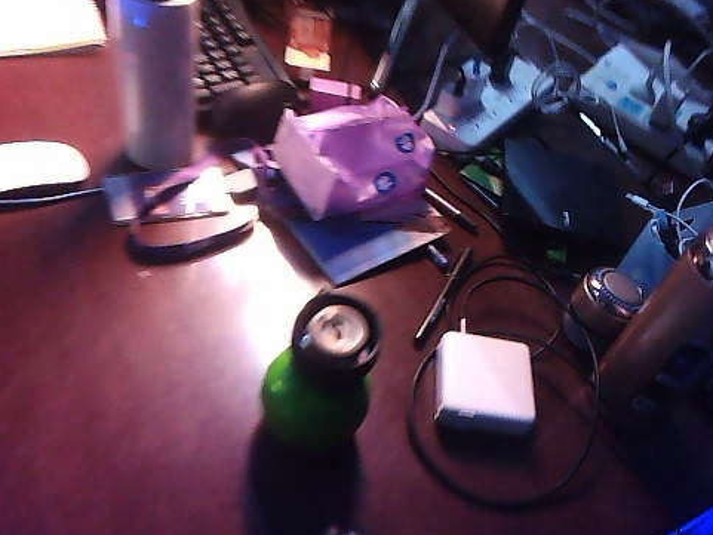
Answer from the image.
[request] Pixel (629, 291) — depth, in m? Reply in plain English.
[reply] The camera's distance to pixel (629, 291) comes out to 0.605 m.
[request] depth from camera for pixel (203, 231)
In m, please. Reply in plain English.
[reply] In this image, the depth of pixel (203, 231) is roughly 0.646 m.
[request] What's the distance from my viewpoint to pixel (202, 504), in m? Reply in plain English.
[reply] Seen from the camera, pixel (202, 504) lies at a depth of 0.476 m.
